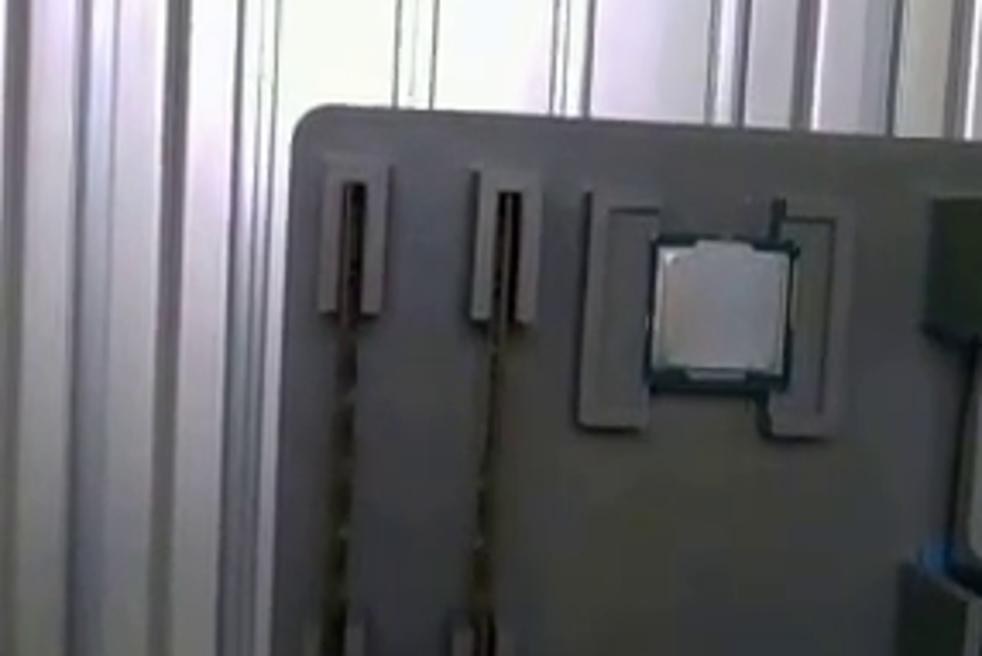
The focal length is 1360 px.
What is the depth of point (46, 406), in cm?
34.1
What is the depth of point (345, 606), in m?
0.33
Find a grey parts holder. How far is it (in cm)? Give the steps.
Location: (633, 527)
Edge pixels: (279, 493), (941, 523)
Apparent span = √((941 - 279)² + (523 - 493)²) = 663 px
True span ≈ 16.6 cm
Distance from the camera = focal length × true span / apparent span = 1360 × 16.6 / 663 = 34.1 cm
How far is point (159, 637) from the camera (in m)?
0.35
